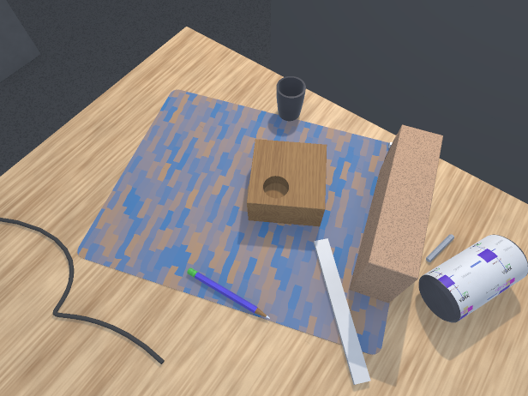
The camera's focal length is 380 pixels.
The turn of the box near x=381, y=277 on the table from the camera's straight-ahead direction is 20°.
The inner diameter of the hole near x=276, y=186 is 4 cm.
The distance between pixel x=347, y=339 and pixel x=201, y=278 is 21 cm.
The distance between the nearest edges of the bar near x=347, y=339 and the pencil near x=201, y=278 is 8 cm.
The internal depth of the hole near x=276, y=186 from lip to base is 2 cm.
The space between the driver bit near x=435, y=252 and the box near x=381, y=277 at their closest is 4 cm.
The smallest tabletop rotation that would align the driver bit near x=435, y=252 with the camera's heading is 50°.
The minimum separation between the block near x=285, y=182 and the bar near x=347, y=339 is 2 cm.
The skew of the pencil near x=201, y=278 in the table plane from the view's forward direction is 59°.
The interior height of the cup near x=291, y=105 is 6 cm.
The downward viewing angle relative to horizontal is 61°.
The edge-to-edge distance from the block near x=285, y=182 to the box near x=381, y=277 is 6 cm.
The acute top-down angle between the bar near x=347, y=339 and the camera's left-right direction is 79°.
